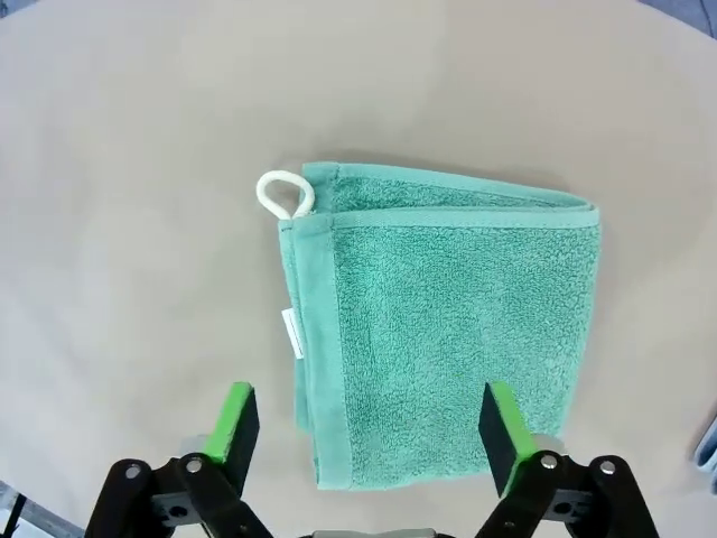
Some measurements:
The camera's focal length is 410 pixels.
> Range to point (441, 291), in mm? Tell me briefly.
Point (441, 291) appears at a camera distance of 216 millimetres.
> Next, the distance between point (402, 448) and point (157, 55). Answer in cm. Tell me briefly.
Measured point to point, point (402, 448) and point (157, 55) are 29.1 centimetres apart.
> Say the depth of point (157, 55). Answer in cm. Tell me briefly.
From the viewpoint of this photo, point (157, 55) is 20.4 centimetres away.
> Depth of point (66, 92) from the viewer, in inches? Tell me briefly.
From the viewpoint of this photo, point (66, 92) is 8.4 inches away.
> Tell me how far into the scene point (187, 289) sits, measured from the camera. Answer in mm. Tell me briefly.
Seen from the camera, point (187, 289) lies at a depth of 250 millimetres.
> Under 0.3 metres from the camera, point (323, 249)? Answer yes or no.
yes
